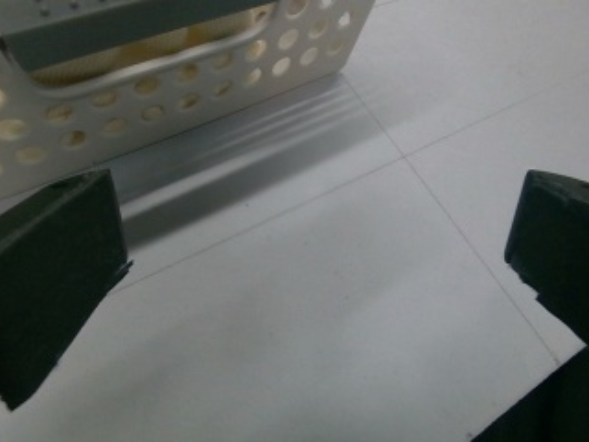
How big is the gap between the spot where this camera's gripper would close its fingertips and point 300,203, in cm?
6.5

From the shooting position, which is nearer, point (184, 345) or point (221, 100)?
point (184, 345)

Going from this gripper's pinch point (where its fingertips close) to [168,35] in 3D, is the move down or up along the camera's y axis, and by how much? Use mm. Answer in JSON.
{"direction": "up", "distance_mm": 55}

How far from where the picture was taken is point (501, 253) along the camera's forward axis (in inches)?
7.04

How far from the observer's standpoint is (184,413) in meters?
0.134

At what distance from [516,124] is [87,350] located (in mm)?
225

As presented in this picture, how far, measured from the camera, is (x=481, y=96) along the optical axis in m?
0.216

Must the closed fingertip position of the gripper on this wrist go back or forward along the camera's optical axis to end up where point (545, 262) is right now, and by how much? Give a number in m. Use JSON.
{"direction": "back", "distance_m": 0.026}

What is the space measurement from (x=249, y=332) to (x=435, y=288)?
7.9 centimetres

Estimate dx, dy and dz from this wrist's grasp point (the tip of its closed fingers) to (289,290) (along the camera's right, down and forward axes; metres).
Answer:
(-0.004, 0.032, 0.049)

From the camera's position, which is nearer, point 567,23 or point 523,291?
point 523,291

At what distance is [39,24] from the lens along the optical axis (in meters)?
0.087

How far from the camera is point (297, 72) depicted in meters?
0.183

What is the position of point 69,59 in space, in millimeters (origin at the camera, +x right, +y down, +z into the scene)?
(-56, -40, 98)

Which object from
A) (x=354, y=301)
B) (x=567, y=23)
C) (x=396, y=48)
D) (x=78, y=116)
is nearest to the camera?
(x=78, y=116)

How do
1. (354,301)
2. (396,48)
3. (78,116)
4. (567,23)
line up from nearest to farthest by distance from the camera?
(78,116)
(354,301)
(396,48)
(567,23)

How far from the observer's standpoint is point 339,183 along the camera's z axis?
0.591 ft

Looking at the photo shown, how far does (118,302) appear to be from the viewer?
0.145 m

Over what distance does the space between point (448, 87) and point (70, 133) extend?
0.183 m

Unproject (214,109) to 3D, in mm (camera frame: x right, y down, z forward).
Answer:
(-35, -49, 174)

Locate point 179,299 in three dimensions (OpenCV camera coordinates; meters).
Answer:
(-0.043, 0.029, 0.149)

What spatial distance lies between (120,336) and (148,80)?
0.091m

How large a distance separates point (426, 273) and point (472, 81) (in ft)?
0.387

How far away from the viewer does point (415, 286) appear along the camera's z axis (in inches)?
6.52

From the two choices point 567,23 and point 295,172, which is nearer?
point 295,172

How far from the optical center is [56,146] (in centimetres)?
14.2

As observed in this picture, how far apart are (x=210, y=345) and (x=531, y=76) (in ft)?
0.738
